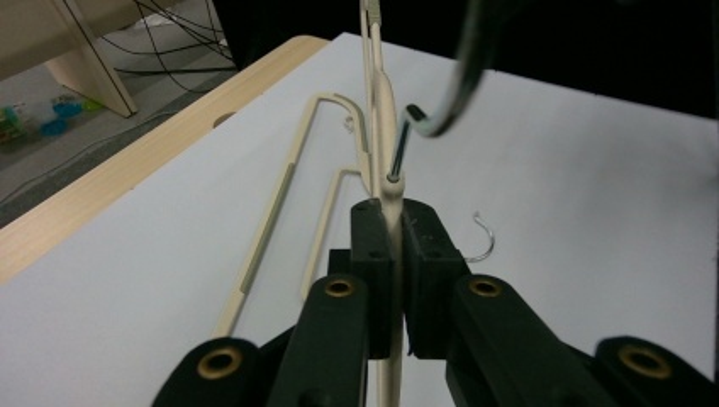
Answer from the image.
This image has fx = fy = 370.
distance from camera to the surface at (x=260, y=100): 478mm
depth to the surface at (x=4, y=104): 1663mm
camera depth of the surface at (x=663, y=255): 306mm
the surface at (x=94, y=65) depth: 1446mm
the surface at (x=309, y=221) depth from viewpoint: 345mm
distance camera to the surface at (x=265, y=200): 364mm
